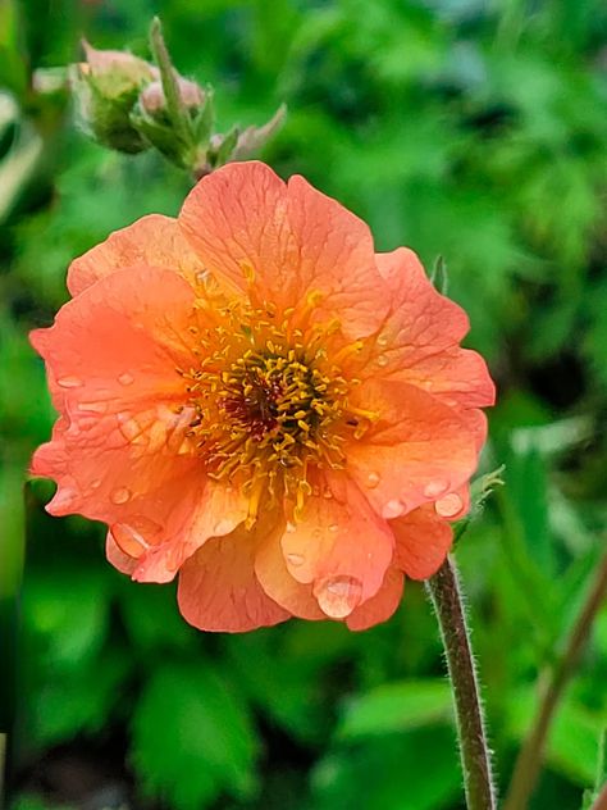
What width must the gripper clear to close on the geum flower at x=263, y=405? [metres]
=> 0.040m
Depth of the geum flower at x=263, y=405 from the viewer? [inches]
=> 6.9in
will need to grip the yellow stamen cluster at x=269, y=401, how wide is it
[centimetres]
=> 1.5cm
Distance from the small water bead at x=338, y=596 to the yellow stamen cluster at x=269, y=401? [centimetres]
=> 2.3cm
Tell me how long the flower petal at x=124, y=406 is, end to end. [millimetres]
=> 25mm
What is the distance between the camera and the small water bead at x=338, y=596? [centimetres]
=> 15.9cm
